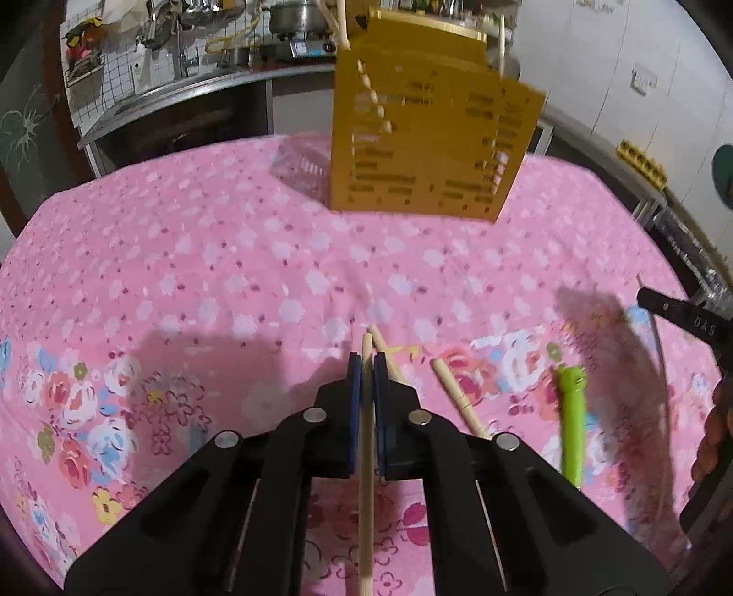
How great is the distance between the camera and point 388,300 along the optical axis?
16.8 centimetres

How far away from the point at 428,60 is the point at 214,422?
0.233m

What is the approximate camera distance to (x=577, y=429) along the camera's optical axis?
0.380 ft

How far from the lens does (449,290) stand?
0.178 meters

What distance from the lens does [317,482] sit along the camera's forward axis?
0.104 metres

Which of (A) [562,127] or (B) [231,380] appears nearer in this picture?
(B) [231,380]

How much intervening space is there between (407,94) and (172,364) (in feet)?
0.699

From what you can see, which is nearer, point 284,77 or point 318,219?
point 318,219

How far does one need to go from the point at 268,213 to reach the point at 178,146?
830 mm

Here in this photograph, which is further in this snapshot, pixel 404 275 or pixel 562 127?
pixel 562 127

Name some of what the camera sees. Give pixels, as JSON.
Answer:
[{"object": "thin pale stick", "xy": [664, 377]}]

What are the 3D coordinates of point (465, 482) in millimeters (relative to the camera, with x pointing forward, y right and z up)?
(51, 23, -43)

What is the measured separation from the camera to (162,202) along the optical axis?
0.687 ft

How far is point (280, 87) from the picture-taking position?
721 mm

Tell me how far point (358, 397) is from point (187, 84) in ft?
3.598

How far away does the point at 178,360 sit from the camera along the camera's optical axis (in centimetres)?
12.9

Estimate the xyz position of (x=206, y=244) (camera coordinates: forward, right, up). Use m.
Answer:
(0.182, -0.116, 0.035)

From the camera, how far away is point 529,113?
0.497 feet
